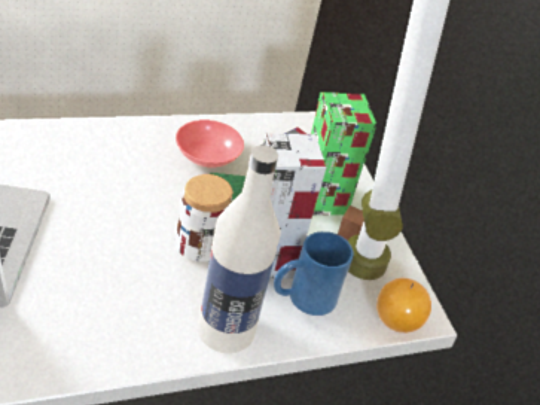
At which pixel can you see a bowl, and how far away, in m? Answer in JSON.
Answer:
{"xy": [209, 142], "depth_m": 1.378}

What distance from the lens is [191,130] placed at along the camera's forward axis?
1367 millimetres

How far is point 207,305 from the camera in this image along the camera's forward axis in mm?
1040

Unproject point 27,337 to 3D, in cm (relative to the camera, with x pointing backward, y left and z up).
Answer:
(-104.7, 29.3, -16.3)

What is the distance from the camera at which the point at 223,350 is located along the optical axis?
1072mm

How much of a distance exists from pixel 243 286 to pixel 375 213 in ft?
0.790

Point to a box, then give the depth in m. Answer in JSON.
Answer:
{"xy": [341, 148], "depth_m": 1.208}

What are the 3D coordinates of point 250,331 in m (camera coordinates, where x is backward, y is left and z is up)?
(-1.065, 0.023, -0.163)

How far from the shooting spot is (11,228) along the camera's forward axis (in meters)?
1.155

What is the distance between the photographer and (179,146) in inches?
51.67

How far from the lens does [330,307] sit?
45.09 inches

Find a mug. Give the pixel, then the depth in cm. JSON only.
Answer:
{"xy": [316, 279], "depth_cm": 110.0}

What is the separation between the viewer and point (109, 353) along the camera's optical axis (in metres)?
1.048

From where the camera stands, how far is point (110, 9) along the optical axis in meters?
1.473

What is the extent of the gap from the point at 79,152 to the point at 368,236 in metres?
0.476
